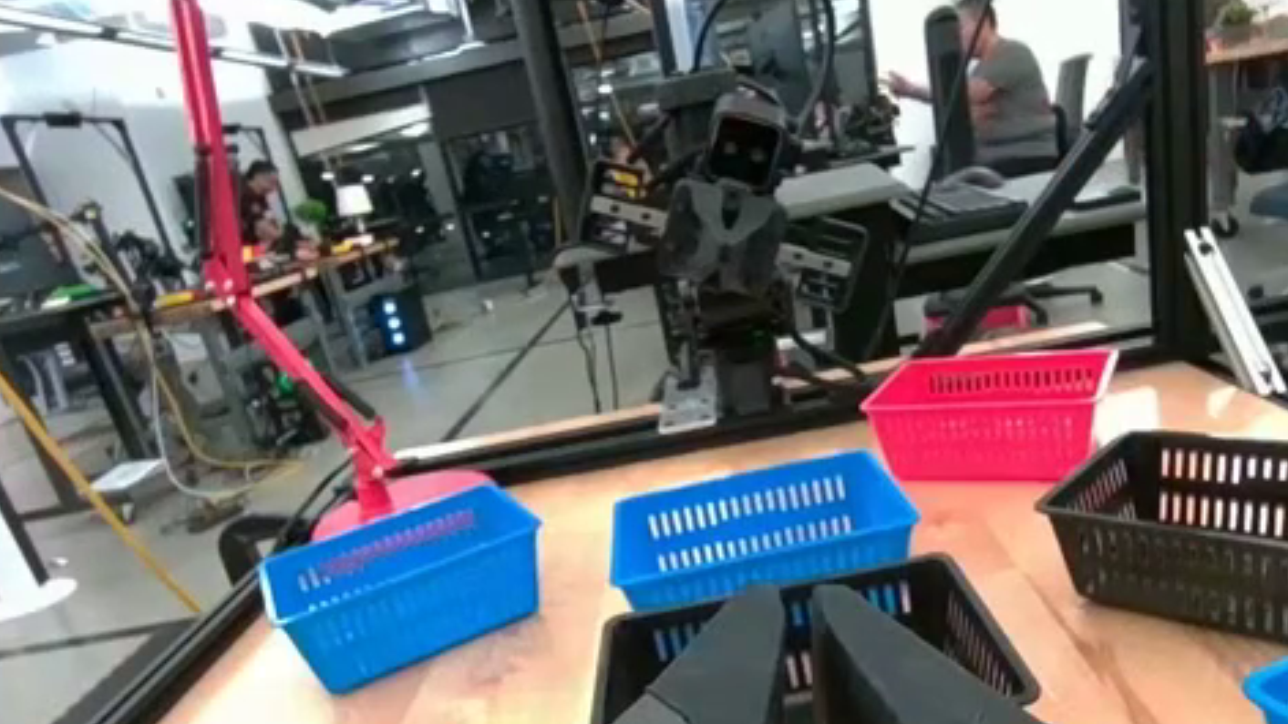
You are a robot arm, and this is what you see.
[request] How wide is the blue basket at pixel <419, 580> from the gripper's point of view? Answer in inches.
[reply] 5.4
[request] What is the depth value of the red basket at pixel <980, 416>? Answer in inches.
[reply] 22.3
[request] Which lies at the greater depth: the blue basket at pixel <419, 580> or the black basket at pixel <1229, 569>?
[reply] blue basket
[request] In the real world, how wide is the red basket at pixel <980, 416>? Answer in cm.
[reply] 13.6
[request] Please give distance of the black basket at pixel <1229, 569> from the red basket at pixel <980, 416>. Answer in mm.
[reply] 220
